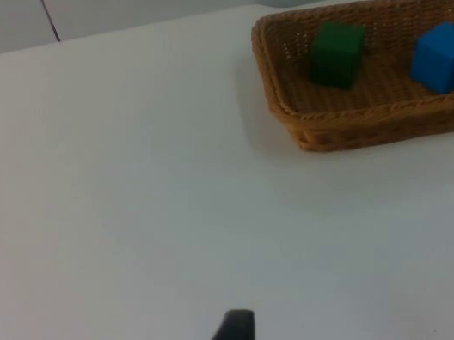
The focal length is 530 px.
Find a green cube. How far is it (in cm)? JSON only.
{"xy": [336, 52], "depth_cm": 56.4}
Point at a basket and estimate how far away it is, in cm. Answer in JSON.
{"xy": [286, 112], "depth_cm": 49.6}
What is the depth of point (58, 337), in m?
0.43
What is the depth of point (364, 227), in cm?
48.9
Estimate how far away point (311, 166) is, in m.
0.54
